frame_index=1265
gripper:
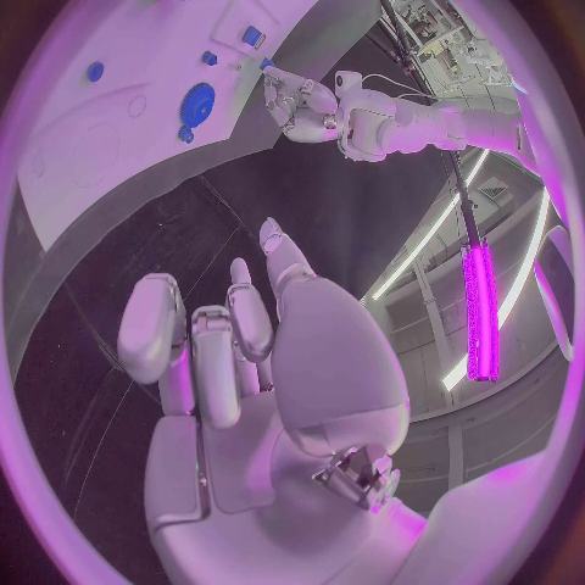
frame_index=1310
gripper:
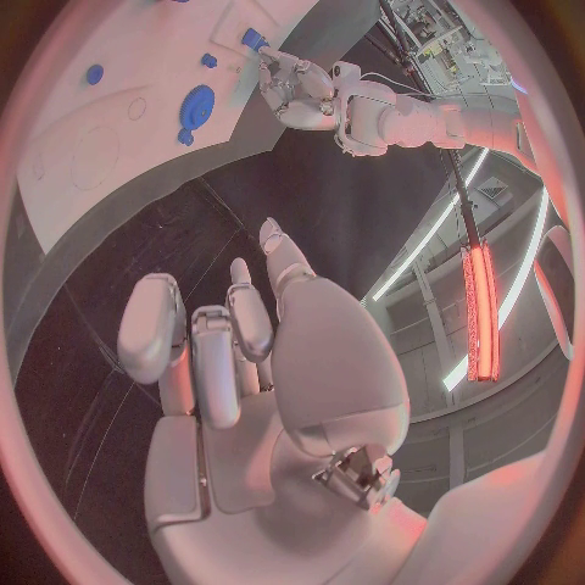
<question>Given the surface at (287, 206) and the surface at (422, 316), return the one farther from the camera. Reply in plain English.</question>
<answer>Of the pair the surface at (287, 206) and the surface at (422, 316), the one farther out is the surface at (422, 316).</answer>
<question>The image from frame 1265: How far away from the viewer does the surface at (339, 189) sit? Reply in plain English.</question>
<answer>Looking through the camera, the surface at (339, 189) is about 38.9 inches away.</answer>
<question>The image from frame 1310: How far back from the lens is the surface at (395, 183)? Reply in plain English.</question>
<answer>In camera coordinates, the surface at (395, 183) has a depth of 37.6 inches.</answer>
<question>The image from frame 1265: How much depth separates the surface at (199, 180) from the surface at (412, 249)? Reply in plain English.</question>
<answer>Depth-wise, the surface at (412, 249) exceeds the surface at (199, 180) by 56.5 inches.</answer>
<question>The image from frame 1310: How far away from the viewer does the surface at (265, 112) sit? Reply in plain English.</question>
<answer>The surface at (265, 112) has a depth from the camera of 14.5 inches.</answer>
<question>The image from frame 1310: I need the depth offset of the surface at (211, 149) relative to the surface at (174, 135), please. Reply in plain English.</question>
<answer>The distance from the camera to the surface at (211, 149) exceeds that to the surface at (174, 135) by 5.1 inches.</answer>
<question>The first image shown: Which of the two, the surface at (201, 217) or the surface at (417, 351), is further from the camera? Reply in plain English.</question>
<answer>Out of the surface at (201, 217) and the surface at (417, 351), the one further from the camera is the surface at (417, 351).</answer>
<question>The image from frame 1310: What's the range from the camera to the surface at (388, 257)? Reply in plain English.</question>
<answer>The image puts the surface at (388, 257) at a depth of 49.8 inches.</answer>
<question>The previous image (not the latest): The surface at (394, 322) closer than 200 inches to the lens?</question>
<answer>yep</answer>
